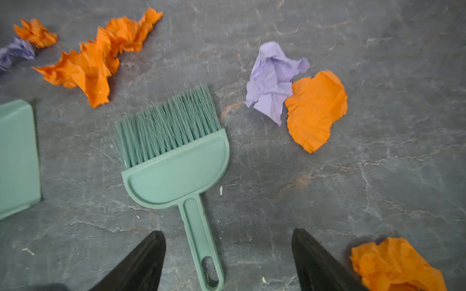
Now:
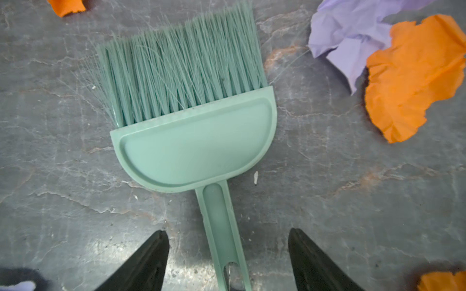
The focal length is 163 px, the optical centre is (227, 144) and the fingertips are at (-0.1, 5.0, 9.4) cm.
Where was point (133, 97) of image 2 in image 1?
[136, 148]
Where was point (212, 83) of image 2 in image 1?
[186, 132]
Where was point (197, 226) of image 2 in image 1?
[181, 232]
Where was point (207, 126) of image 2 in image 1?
[183, 160]
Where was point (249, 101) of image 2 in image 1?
[210, 140]
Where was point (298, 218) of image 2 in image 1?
[254, 216]
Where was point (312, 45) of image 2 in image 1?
[246, 101]
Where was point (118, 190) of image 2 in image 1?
[125, 214]
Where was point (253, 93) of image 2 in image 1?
[212, 134]
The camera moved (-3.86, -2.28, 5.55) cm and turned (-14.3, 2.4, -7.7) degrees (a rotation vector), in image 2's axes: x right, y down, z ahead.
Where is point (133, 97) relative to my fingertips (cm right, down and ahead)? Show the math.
In image 1: (136, 148)
Lens distortion: small
Corrected for the turn = (136, 148) rotated by (14.3, -2.4, 7.7) degrees = (126, 93)
Shift in x = 126 - 133 = -7 px, too small to triangulate
Estimated depth ≈ 12.8 cm
Right of the camera ≈ -7.4 cm
Down from the camera ≈ -3.5 cm
Offset = (right, down, depth) - fingertips = (-7.4, -3.5, 12.8) - (-0.1, 5.0, 9.4) = (-7.3, -8.5, 3.4) cm
Would closing now pinch that exact spot? no
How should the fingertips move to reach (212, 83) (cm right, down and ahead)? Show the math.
In image 1: (186, 132)
Lens distortion: small
Corrected for the turn = (186, 132) rotated by (14.3, -2.4, 7.7) degrees = (181, 83)
Shift in x = 181 - 212 = -31 px
Pixels from centre = 181 - 227 = -46 px
Depth = (focal length × move right - pixels from centre × move ahead) / shift = (163 × (-3.86) - (-46) × 5.55) / (-31) = (-629.18 - (-255.3)) / (-31) = -373.88 / (-31) = 12.1 cm
Right of the camera ≈ -1.1 cm
Down from the camera ≈ -4.3 cm
Offset = (right, down, depth) - fingertips = (-1.1, -4.3, 12.1) - (-0.1, 5.0, 9.4) = (-1.0, -9.3, 2.7) cm
Would closing now pinch that exact spot? no
